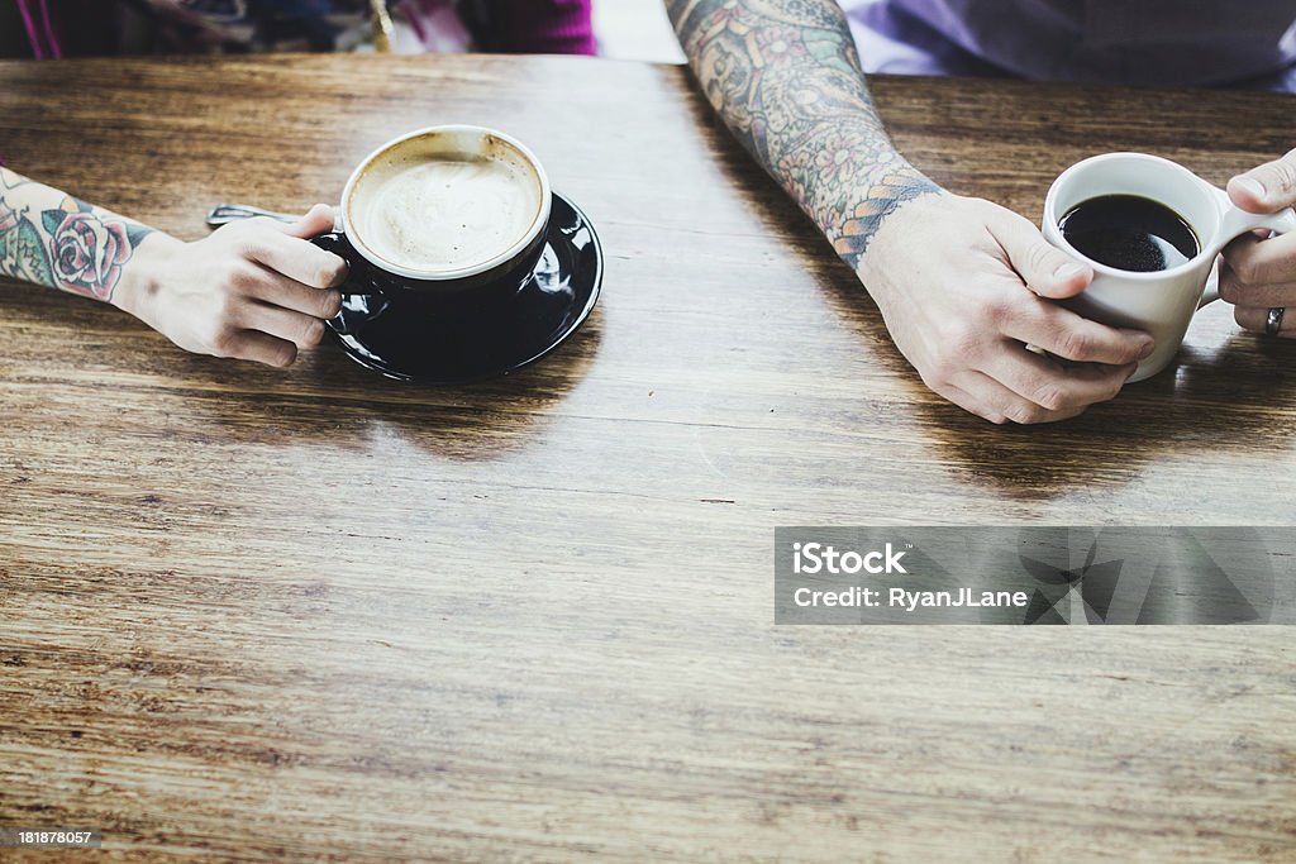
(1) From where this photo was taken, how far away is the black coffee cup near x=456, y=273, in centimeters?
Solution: Maybe 66.0 centimeters.
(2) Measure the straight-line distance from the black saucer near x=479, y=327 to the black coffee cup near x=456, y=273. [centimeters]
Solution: The distance is about 5.2 centimeters.
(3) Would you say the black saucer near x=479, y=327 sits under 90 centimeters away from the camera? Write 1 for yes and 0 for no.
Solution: 1
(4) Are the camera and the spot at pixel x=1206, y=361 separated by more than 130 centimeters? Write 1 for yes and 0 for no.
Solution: 0
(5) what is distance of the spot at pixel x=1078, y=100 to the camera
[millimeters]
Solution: Estimated at 798 millimeters.
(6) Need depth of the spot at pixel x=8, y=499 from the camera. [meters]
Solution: The depth is 0.679 meters.
